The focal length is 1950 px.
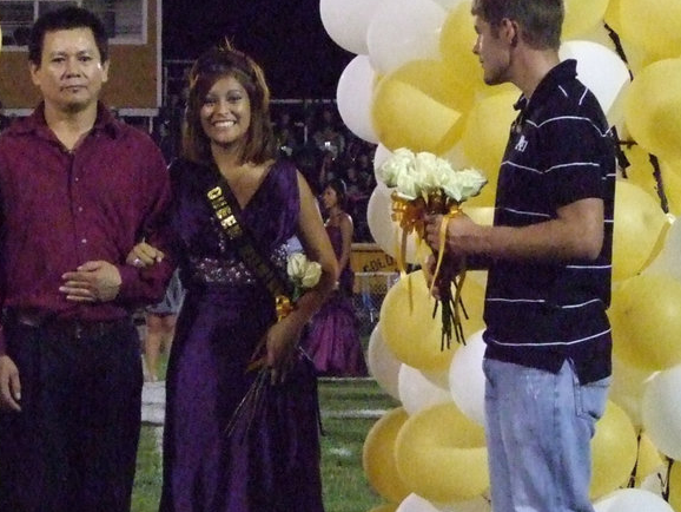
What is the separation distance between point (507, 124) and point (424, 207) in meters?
0.63

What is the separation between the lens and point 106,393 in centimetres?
566

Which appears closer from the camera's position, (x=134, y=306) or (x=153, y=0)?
(x=134, y=306)

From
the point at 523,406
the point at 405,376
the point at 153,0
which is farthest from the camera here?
the point at 153,0

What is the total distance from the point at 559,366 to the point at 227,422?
1.23 m

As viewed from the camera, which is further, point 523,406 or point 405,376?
point 405,376

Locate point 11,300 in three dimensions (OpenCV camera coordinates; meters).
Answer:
(-0.96, 0.13, 5.65)

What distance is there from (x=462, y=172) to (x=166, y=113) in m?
30.5

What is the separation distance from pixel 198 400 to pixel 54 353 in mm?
483

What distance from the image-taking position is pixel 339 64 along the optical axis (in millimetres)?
46579

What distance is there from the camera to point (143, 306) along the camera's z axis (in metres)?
5.80

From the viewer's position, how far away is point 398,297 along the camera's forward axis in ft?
18.8

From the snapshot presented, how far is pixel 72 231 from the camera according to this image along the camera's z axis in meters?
5.64

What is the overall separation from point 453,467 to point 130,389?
38.2 inches

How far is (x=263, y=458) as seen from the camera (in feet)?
19.3

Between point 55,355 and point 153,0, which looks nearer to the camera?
point 55,355

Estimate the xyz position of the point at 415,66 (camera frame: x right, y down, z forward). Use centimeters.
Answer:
(22, -56, 577)

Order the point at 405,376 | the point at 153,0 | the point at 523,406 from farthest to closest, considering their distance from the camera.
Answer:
the point at 153,0, the point at 405,376, the point at 523,406

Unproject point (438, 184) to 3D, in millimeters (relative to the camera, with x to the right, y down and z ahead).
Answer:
(250, -181, 4982)

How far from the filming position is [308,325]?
583cm

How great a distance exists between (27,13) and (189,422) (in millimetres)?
34133

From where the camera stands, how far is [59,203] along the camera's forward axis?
5656mm

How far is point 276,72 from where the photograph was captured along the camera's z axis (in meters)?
46.2
